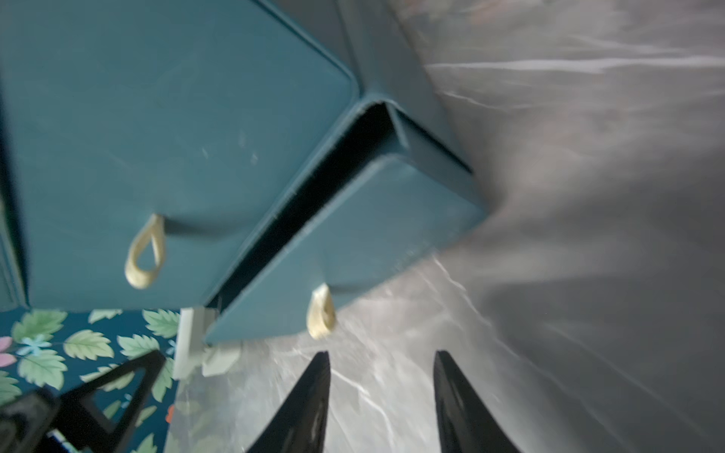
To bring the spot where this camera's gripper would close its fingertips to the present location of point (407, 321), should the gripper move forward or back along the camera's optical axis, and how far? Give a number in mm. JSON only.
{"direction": "forward", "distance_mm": 46}

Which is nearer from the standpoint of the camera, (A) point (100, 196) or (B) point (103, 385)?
(A) point (100, 196)

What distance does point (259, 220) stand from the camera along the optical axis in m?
0.113

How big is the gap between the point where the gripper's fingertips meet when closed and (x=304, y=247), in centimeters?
4.9

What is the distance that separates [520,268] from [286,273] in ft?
0.331

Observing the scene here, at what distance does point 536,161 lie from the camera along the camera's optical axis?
111 mm

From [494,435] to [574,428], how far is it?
0.168 ft

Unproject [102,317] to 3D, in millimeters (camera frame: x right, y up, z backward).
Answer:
(-538, -179, -507)

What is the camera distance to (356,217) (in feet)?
0.291

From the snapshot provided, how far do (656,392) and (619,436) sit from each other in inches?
0.68

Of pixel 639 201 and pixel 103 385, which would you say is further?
pixel 103 385

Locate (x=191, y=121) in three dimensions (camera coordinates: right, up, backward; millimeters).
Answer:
(-50, 26, -71)

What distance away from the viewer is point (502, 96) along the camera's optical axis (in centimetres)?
13.0

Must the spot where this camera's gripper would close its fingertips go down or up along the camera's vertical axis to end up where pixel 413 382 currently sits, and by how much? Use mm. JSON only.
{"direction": "down", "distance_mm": 26}

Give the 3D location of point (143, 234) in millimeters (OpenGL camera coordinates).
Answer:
(-84, -4, -94)

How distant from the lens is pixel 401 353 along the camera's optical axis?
14.0 cm

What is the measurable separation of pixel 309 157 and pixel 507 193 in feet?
0.295

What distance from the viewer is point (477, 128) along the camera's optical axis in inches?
5.34

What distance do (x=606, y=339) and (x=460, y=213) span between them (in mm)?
61

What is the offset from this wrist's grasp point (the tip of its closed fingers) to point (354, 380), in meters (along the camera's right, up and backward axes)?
(-0.011, -0.043, -0.065)

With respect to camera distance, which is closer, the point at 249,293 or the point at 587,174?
the point at 587,174

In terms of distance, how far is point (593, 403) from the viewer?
0.084 metres

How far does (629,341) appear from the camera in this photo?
81 mm

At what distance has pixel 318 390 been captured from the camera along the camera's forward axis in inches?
3.13

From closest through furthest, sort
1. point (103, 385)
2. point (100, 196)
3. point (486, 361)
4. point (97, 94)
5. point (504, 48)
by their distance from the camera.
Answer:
point (97, 94) < point (100, 196) < point (486, 361) < point (504, 48) < point (103, 385)

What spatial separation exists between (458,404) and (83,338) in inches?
28.79

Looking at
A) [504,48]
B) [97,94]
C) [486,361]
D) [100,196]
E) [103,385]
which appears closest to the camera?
[97,94]
